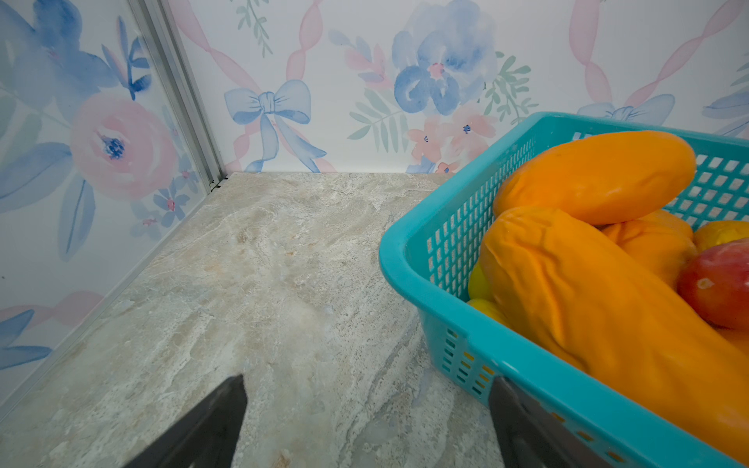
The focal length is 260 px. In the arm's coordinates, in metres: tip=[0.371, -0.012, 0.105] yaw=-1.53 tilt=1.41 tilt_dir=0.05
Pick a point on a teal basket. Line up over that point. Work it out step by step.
Teal basket: at (430, 244)
Where the gripper would land: below the image
Error right in the image ≈ 0.041 m
Error up in the image ≈ 0.090 m
Image right, in the arm's axes = (cos(yaw), sin(yaw)) = (cos(-1.53), sin(-1.53)) = (0.041, -0.999)
Image up, in the arm's axes = (-sin(yaw), cos(yaw)) = (0.999, 0.041)
Move = error right × image right + error up × image up = 0.041 × (0.041, -0.999) + 0.090 × (0.999, 0.041) = (0.092, -0.037) m
Target = tip + move = (0.371, -0.012) + (0.092, -0.037) = (0.463, -0.049) m
Length of the move = √(0.092² + (-0.037)²) = 0.099 m
Lined up already (within 0.02 m)? 0.099 ≥ 0.02, so no
